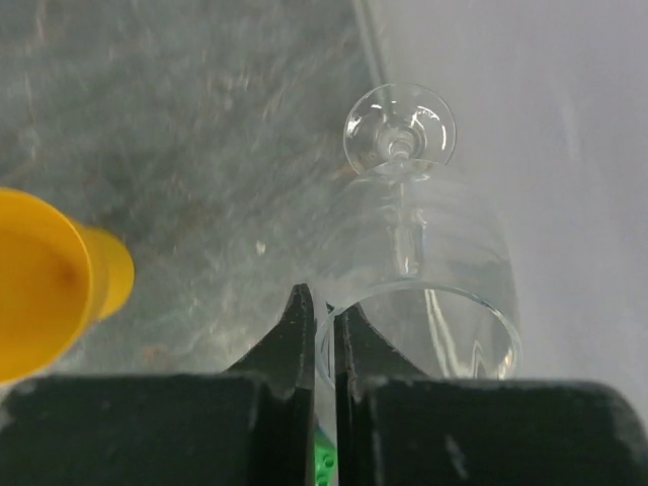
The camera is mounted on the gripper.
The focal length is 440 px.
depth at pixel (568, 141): 29 centimetres
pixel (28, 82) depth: 35 centimetres
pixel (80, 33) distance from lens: 36 centimetres
